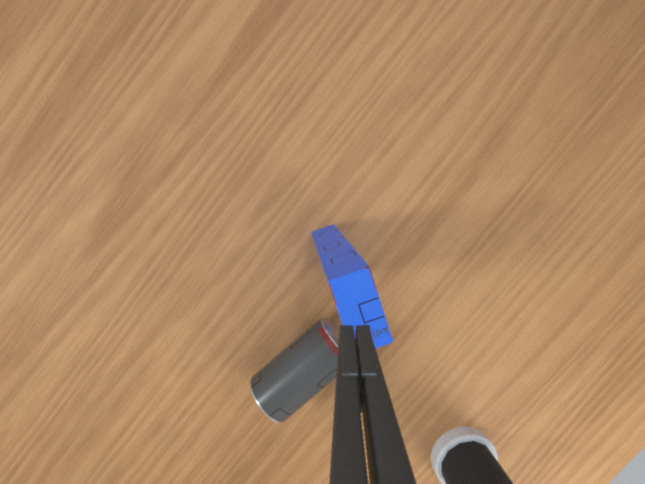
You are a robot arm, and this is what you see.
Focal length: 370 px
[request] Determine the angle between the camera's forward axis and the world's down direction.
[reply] 12 degrees
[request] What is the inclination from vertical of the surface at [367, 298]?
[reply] 90 degrees
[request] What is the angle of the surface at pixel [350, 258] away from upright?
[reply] 0 degrees
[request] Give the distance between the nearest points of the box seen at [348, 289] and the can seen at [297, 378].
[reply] 4.6 centimetres
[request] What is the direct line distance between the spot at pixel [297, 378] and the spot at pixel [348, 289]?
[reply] 21.4 centimetres
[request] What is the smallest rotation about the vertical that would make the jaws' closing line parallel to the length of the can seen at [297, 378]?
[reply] 40 degrees
